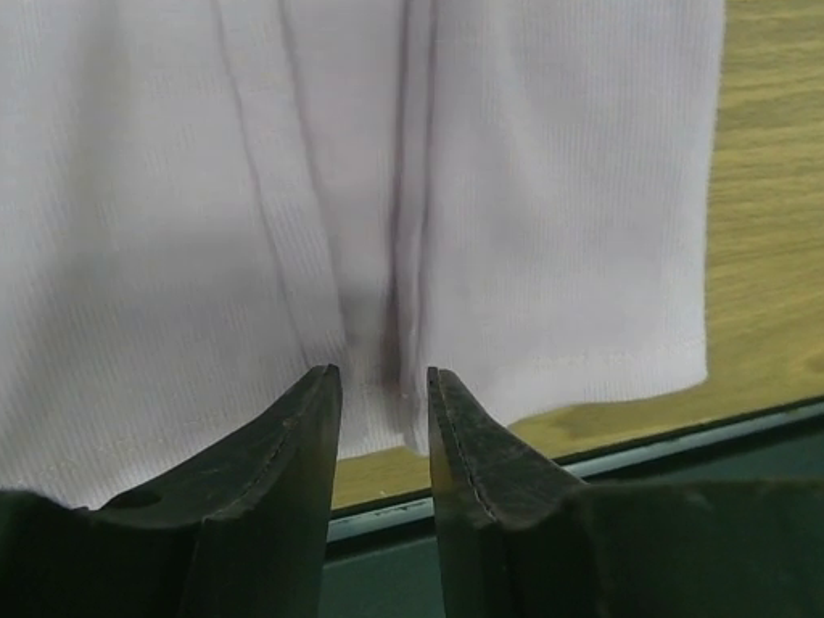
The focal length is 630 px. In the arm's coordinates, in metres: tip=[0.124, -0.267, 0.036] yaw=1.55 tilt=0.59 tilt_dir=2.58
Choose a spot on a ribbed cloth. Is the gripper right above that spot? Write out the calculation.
Ribbed cloth: at (206, 158)
Where the gripper would land: (354, 338)
Offset right in the picture ≈ -0.033 m
Offset up in the picture ≈ 0.050 m
Picture right, in the arm's axes = (cos(yaw), sin(yaw)) = (cos(1.55), sin(1.55)) = (0.021, 1.000)
Picture up, in the arm's axes = (-sin(yaw), cos(yaw)) = (-1.000, 0.021)
Move = offset right × picture right + offset up × picture up = -0.033 × (0.021, 1.000) + 0.050 × (-1.000, 0.021) = (-0.051, -0.032) m
Target = tip + move = (0.124, -0.267) + (-0.051, -0.032) = (0.073, -0.299) m
Distance to move = √((-0.051)² + (-0.032)²) = 0.060 m
Lined up (within 0.02 m)? 0.060 ≥ 0.02, so no
